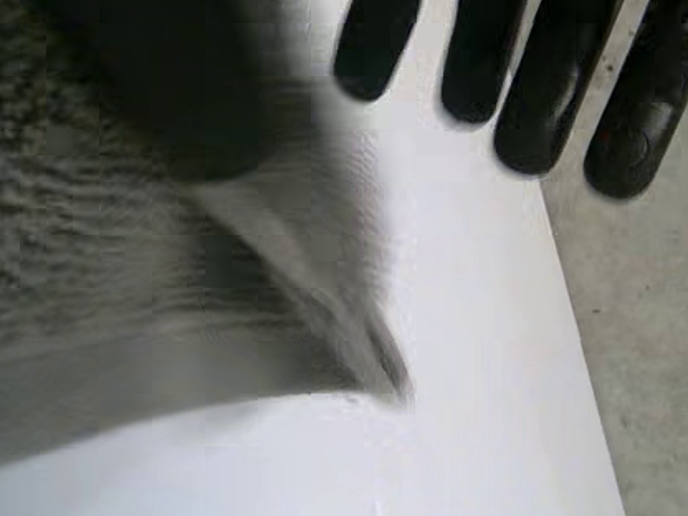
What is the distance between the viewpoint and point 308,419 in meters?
0.194

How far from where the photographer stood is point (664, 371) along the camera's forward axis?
0.504 meters

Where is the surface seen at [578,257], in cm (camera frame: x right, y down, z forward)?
(19.3, 0.0, 52.2)

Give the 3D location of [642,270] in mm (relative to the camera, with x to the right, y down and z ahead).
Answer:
(237, 10, 499)

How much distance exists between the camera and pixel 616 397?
0.527 m

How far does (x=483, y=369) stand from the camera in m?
0.328

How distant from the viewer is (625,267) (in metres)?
0.505

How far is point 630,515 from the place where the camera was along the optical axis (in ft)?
1.757

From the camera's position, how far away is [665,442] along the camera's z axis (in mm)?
513

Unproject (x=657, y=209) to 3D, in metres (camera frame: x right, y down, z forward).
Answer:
(0.245, -0.037, 0.486)

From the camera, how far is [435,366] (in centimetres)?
28.0

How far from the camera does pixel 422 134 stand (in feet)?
1.052
